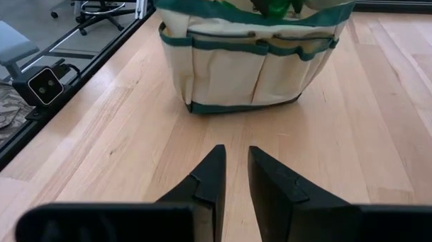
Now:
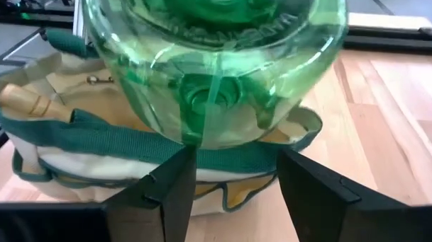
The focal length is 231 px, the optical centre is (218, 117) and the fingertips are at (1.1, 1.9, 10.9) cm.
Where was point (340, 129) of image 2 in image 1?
[347, 58]
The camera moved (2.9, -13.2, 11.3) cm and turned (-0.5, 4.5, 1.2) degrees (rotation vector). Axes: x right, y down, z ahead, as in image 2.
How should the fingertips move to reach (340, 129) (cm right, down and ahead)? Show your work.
In image 1: (347, 58)
Lens distortion: small
With the camera's turn undone = (347, 58) rotated by (0.5, -4.5, -1.2) degrees = (323, 56)
Disparity in y = 56 - 129 = -73 px
Pixels from centre = 56 - 117 = -61 px
Depth = (focal length * move down - pixels from centre * move ahead) / disparity = (231 * (-13.2) - (-61) * 11.3) / (-73) = (-3049.2 - (-689.3)) / (-73) = -2359.9 / (-73) = 32.3 cm
Right of the camera ≈ 17.3 cm
Down from the camera ≈ 1.7 cm
From the fingertips = (right, down, depth) - fingertips = (17.3, 1.7, 32.3) - (1.1, 1.9, 10.9) = (16.2, -0.2, 21.4) cm
Is that point where the fingertips would close? no
